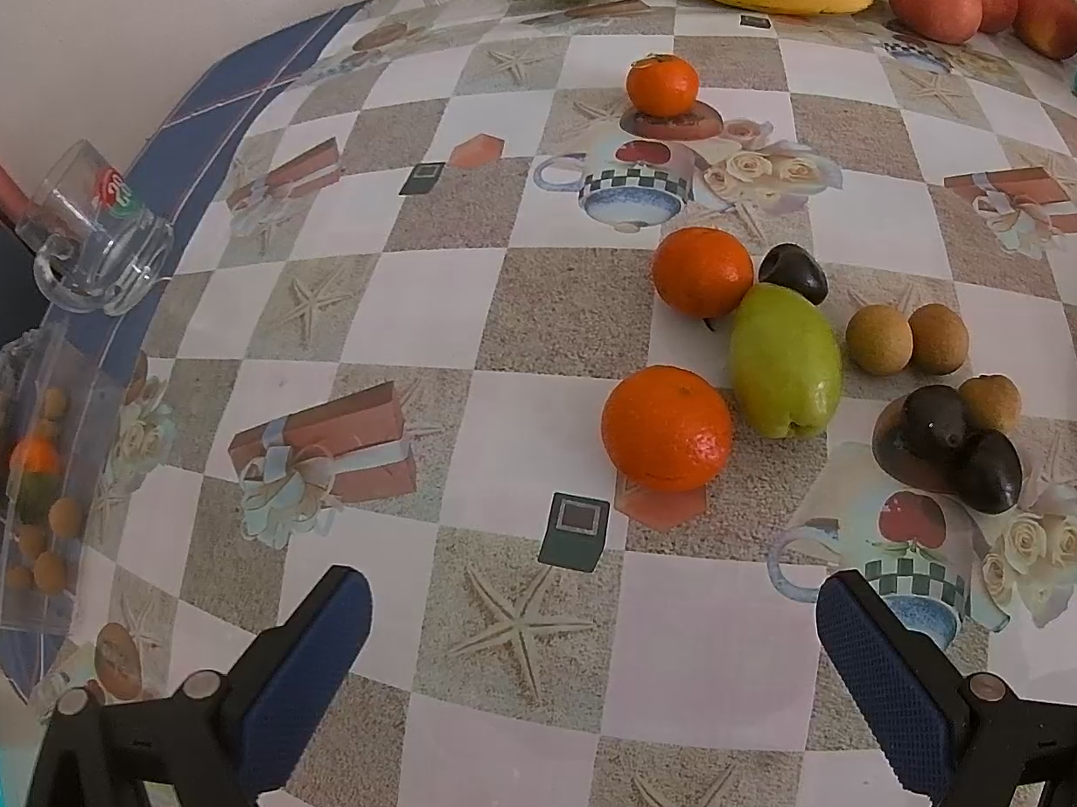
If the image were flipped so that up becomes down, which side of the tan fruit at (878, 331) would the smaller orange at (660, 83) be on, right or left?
Left
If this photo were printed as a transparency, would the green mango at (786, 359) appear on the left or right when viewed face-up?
Right
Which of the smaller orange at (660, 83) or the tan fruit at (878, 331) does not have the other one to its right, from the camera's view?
The tan fruit
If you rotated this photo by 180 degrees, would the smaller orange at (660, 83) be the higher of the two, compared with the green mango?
No
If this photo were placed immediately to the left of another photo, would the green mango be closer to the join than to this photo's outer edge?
Yes
